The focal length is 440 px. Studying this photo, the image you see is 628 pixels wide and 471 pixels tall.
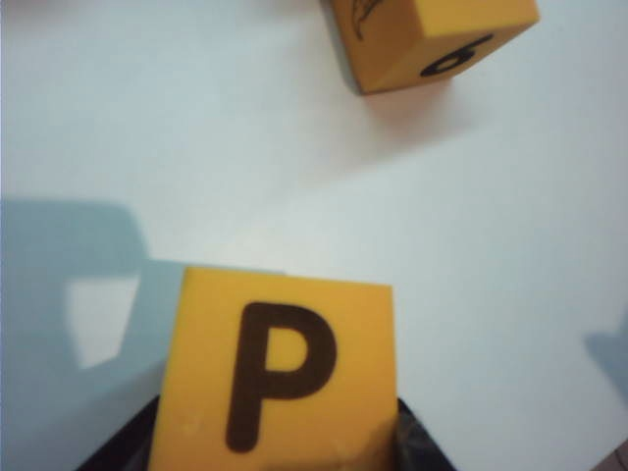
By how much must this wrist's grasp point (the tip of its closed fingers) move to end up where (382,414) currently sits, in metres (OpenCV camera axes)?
(0.022, 0.000, 0.000)

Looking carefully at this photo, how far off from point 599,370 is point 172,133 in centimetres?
22.1

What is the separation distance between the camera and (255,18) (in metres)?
0.173

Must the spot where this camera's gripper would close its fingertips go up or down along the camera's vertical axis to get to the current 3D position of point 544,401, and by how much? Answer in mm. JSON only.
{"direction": "down", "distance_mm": 37}

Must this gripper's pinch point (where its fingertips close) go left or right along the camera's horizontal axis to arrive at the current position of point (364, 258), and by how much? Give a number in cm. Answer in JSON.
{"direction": "right", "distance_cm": 2.6}

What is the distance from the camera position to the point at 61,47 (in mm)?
148

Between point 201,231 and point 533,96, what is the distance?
0.563 feet

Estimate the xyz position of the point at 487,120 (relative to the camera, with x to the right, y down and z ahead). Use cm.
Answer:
(7.7, -5.4, 20.8)

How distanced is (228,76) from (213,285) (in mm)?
98

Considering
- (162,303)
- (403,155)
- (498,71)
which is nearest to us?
(162,303)

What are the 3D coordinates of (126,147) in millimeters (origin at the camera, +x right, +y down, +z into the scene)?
(-67, -30, 152)

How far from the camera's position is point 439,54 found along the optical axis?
15.9 cm

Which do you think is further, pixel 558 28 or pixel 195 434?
pixel 558 28

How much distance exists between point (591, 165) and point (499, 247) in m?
0.074

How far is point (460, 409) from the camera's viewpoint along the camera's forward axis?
18.8cm

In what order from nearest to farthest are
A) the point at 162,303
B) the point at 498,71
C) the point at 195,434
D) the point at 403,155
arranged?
the point at 195,434, the point at 162,303, the point at 403,155, the point at 498,71

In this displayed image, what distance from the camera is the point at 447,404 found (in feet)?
0.611

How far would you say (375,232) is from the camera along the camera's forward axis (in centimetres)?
18.3

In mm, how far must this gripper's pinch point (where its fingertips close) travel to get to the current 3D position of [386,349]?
28

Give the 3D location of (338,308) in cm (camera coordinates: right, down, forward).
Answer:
(0.4, 1.7, 10.3)

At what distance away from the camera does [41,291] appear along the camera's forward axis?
0.459 ft

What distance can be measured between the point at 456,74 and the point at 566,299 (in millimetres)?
118

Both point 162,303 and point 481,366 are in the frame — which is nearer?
point 162,303

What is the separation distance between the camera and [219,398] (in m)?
0.090

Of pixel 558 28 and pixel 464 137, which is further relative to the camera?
pixel 558 28

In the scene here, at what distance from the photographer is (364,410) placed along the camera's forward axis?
95 mm

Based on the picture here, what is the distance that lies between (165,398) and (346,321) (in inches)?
1.62
